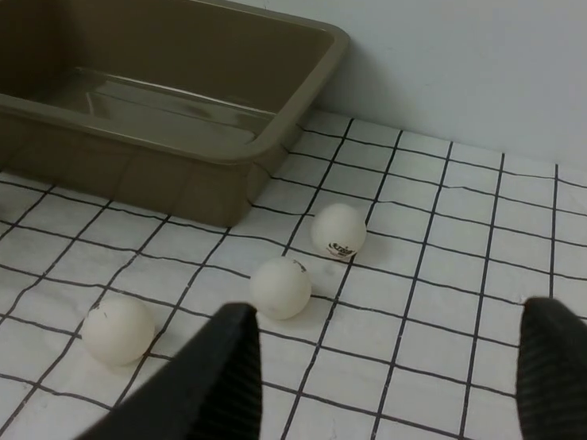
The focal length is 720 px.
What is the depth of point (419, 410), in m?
0.43
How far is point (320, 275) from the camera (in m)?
0.52
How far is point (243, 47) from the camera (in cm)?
67.0
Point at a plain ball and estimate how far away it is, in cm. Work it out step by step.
Pixel: (117, 330)
Opposite edges: (95, 307), (142, 354)
Size in pixels = √((142 - 95)² + (354 - 307)²) = 66 px
Physical size ≈ 4.0 cm
Depth = focal length · physical size / size in pixels = 720 · 4.0 / 66 = 43.6 cm
